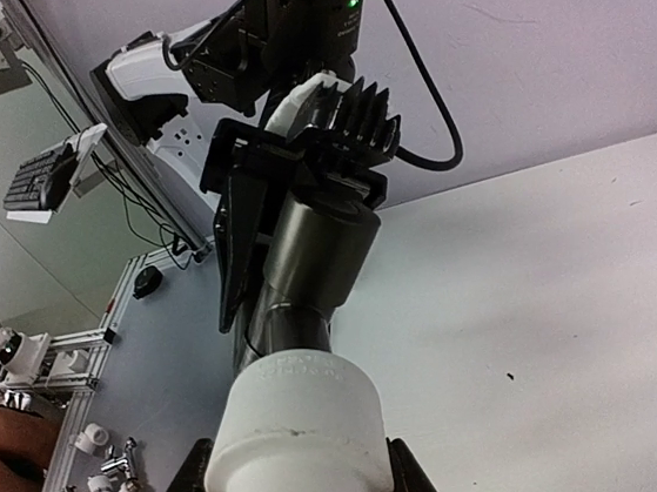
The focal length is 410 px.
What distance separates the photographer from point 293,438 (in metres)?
0.07

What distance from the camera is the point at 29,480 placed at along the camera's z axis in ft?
1.89

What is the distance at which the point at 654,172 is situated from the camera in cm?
52.5

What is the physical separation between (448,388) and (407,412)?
0.191 feet

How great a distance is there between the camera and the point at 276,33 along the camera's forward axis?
0.724 feet

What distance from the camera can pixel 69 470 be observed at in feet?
1.86

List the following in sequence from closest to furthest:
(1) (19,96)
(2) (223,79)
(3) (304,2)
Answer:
1. (3) (304,2)
2. (2) (223,79)
3. (1) (19,96)

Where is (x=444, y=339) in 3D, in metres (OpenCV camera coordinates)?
(0.153, 0.123, 0.508)

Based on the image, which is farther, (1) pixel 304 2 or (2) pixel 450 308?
(2) pixel 450 308

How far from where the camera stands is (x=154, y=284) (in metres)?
0.84

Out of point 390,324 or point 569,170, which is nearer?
point 390,324

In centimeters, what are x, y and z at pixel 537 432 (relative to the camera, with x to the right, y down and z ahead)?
(23.1, 20.3, 37.2)

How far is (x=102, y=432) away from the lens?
584 mm

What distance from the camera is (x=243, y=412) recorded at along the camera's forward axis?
7.6 centimetres

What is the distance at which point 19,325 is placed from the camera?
6.240ft

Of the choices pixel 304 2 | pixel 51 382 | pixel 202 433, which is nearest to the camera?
pixel 304 2

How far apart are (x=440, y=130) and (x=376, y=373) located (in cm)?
40.6

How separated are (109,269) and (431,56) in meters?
1.49

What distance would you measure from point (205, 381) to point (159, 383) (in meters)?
0.11

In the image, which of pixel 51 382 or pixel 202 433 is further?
pixel 51 382

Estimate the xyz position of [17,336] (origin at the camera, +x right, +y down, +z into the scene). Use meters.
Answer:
(-0.791, 0.228, 0.801)

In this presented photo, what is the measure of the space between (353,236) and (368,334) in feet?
1.54

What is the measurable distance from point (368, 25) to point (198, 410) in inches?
25.04
